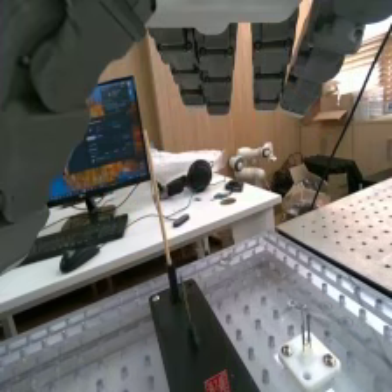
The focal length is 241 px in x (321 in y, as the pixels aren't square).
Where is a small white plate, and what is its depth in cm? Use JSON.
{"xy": [310, 363], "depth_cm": 21.1}
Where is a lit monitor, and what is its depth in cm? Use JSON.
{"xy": [100, 140], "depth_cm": 95.5}
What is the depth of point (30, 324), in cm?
151.3
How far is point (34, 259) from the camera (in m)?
0.74
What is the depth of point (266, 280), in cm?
33.5
